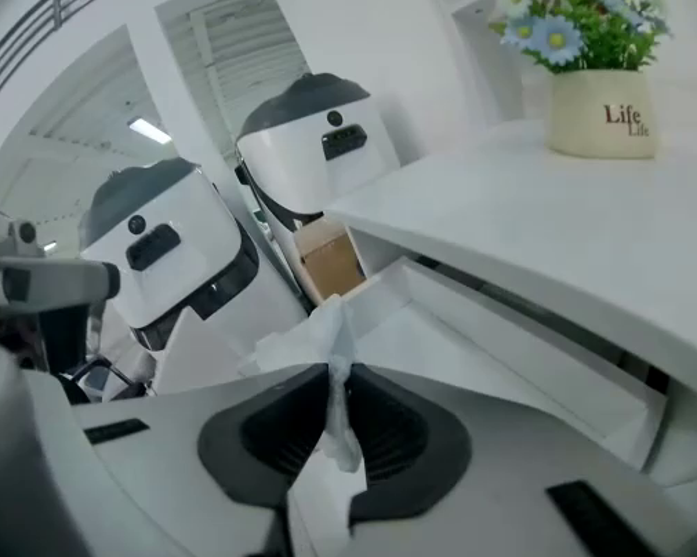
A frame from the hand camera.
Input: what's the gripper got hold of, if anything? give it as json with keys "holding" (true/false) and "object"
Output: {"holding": true, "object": "thin, crumpled white material"}
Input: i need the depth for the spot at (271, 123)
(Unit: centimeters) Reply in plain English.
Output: The spot at (271, 123) lies at roughly 50.4 cm from the camera.
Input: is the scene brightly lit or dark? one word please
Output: bright
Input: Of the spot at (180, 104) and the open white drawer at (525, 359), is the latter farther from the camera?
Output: no
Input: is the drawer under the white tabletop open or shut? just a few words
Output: it's pulled open
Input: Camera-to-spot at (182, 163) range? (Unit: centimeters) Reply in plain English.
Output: In camera coordinates, the spot at (182, 163) has a depth of 50.1 cm.
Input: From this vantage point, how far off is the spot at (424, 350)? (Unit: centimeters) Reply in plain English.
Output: As far as I can tell, the spot at (424, 350) is 27.4 cm from the camera.
